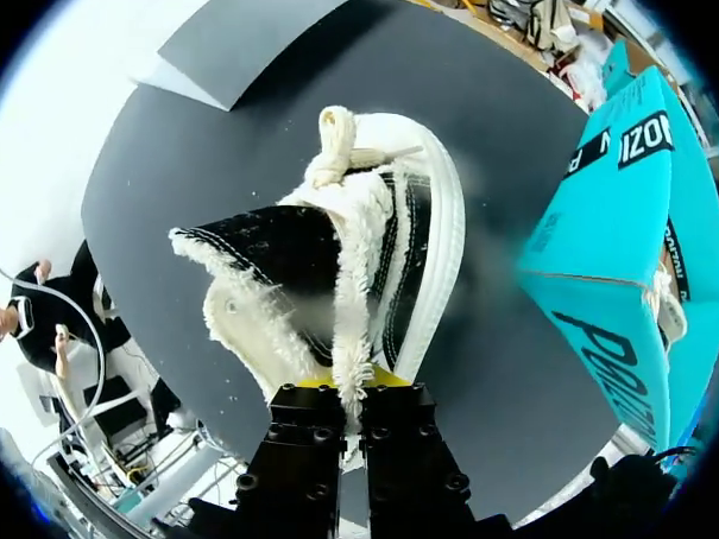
Quick one: depth of point column 159, row 277? Tell me briefly.
About 26.2 cm from the camera.
Which is closer to where the photo was taken from, point column 185, row 272 or point column 282, row 407? Tell me briefly.
Point column 282, row 407, by the look of it.
Give the depth of point column 250, row 461 relative to the camera. Tell me briefly.
25.8 cm.
Guess how far point column 197, row 416 is from the lens. Answer in a sentence.
It's 26.6 cm away.
Based on this photo, what's the distance between point column 251, row 195 and point column 282, row 407? Answer in a sentence.
I'd say 22.2 cm.
